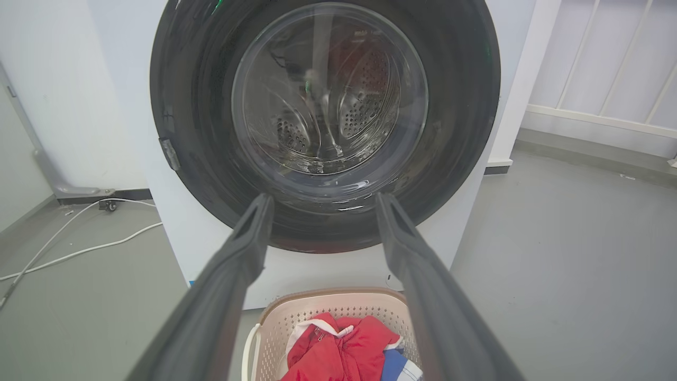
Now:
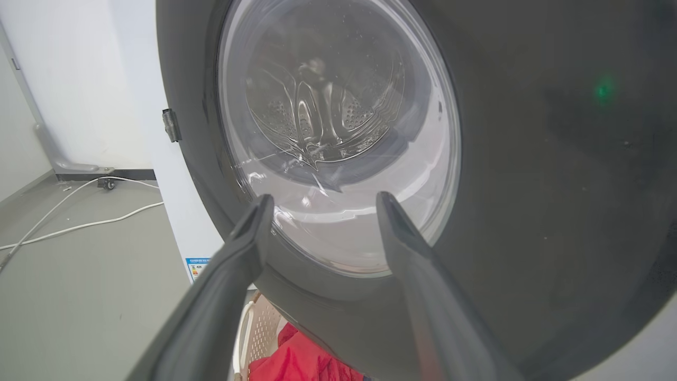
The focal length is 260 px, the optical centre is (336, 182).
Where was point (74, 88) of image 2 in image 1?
[71, 112]
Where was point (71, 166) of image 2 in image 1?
[72, 190]
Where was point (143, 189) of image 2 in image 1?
[144, 209]
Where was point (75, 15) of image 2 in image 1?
[67, 40]
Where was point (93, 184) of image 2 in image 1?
[95, 207]
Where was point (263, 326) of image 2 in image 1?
[271, 347]
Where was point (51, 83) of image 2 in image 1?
[47, 109]
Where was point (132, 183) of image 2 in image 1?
[133, 203]
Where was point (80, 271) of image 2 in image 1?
[84, 298]
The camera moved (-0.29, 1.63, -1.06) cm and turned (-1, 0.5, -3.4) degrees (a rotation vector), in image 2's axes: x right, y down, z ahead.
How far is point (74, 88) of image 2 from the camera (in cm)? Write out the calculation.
Match in image 1: (71, 112)
Lens distortion: too large to triangulate
Estimated depth ≈ 85.0 cm
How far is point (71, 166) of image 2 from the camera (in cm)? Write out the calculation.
Match in image 1: (72, 190)
Lens distortion: too large to triangulate
Estimated depth ≈ 97.9 cm
